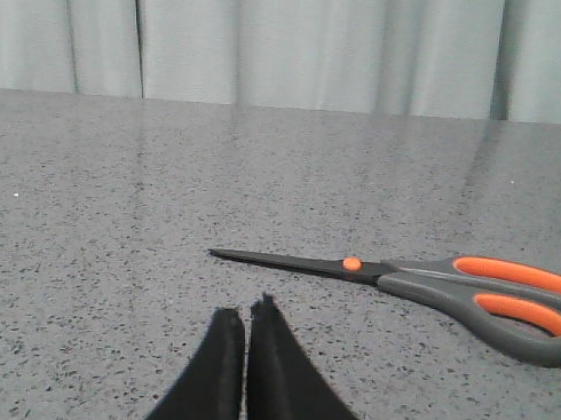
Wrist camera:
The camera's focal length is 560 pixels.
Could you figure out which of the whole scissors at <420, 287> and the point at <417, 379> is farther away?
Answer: the whole scissors at <420, 287>
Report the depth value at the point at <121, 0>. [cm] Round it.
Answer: roughly 56 centimeters
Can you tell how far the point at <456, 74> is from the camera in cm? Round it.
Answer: roughly 64 centimeters
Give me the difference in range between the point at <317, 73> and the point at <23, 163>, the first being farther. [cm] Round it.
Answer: roughly 19 centimeters
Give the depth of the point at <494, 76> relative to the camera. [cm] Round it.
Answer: roughly 66 centimeters
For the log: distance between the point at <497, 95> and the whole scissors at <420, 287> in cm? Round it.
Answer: roughly 45 centimeters
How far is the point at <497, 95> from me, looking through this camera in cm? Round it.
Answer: roughly 67 centimeters
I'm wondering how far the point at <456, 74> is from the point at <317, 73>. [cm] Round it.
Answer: roughly 16 centimeters
